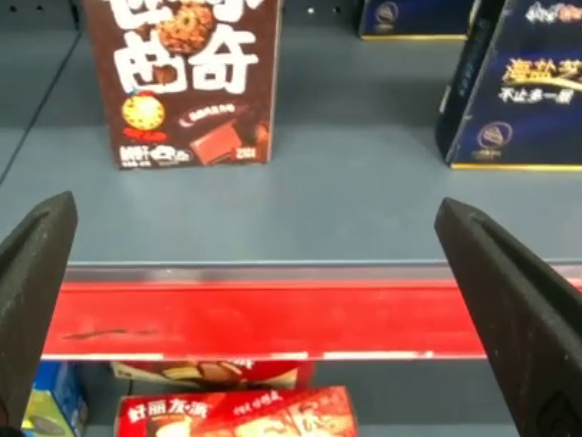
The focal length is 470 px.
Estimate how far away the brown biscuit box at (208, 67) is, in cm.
23.6
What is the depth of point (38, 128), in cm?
31.2
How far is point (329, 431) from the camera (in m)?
0.473
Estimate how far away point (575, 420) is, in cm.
7.5
